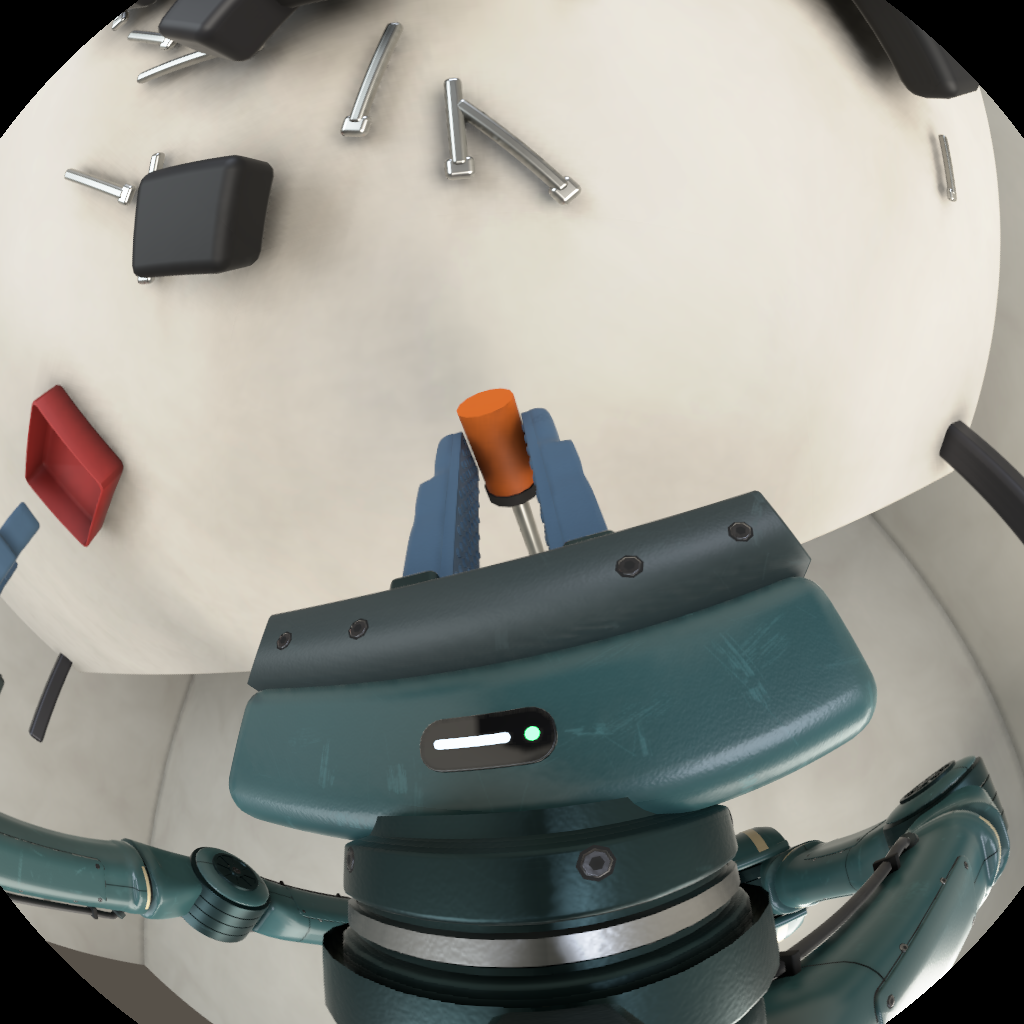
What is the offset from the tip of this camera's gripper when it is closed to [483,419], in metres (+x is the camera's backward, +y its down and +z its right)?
(0.021, -0.004, -0.005)

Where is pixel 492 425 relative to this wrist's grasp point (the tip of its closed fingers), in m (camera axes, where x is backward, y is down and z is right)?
(0.019, -0.003, -0.002)

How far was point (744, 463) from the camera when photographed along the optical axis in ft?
0.825

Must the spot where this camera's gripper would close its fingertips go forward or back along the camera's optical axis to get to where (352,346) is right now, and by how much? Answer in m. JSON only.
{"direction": "forward", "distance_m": 0.031}

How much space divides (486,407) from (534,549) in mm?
78

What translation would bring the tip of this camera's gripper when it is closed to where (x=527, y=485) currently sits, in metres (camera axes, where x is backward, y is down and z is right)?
(-0.002, 0.017, 0.011)

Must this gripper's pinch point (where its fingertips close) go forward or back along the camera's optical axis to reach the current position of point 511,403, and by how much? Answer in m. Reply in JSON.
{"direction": "back", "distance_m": 0.018}

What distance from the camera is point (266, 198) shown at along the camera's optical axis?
103mm

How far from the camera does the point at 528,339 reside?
0.621 feet

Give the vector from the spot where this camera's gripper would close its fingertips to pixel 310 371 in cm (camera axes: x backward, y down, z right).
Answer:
(-3.7, -5.2, -10.9)

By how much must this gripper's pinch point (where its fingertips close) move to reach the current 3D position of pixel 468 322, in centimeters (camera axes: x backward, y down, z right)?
(-3.1, -7.1, -1.7)

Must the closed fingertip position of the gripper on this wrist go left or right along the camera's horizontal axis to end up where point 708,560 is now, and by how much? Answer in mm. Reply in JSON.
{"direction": "right", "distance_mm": 37}

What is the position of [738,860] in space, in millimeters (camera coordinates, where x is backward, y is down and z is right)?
(-244, 390, 254)

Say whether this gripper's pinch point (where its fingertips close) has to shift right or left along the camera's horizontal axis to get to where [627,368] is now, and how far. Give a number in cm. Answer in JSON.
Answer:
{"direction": "right", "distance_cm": 7.2}

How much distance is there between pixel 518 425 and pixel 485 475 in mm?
25

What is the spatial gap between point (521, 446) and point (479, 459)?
0.055 feet

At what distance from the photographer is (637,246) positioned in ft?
0.516

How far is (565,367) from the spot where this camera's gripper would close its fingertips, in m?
0.081

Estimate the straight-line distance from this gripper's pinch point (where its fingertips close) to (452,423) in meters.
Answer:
0.078

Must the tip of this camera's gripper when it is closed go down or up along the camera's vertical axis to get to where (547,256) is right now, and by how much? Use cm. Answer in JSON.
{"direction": "up", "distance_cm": 10.0}
